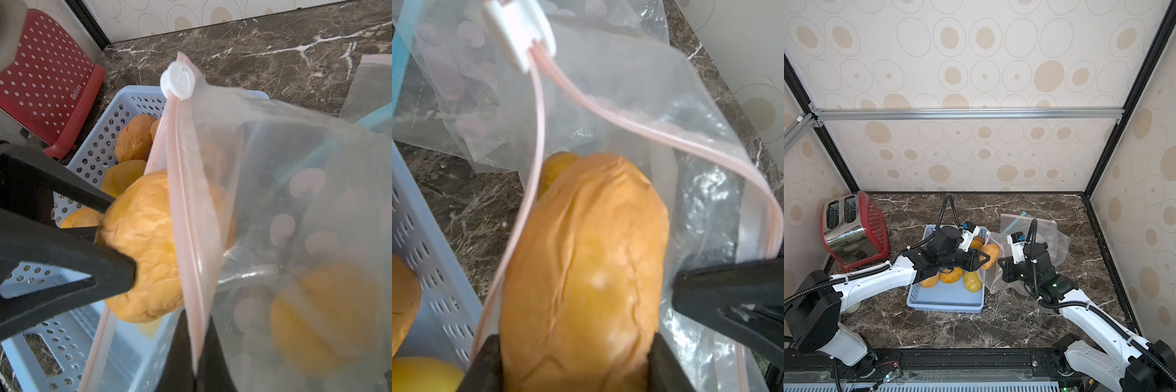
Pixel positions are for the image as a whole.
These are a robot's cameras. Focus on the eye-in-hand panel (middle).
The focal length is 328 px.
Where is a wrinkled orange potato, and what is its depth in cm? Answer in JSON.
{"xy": [578, 280], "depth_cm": 7.7}
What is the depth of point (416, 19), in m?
0.27
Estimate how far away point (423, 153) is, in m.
0.24
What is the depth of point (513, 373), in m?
0.08
